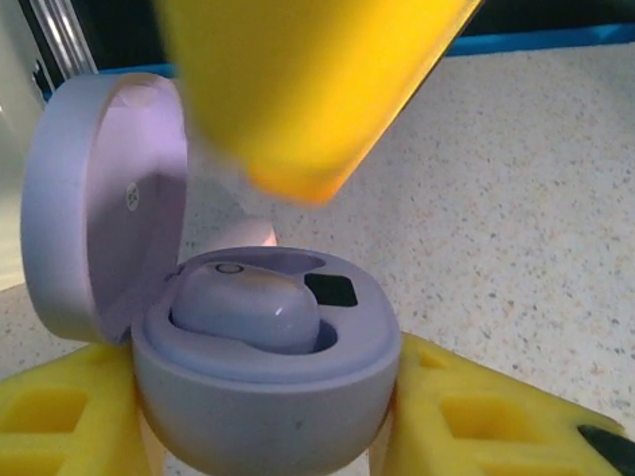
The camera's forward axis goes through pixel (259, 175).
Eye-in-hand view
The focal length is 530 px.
With axes x forward, y left, z up, give the vector in meters that goes from the camera to the lilac earbud.
(0.069, 0.000, -0.017)
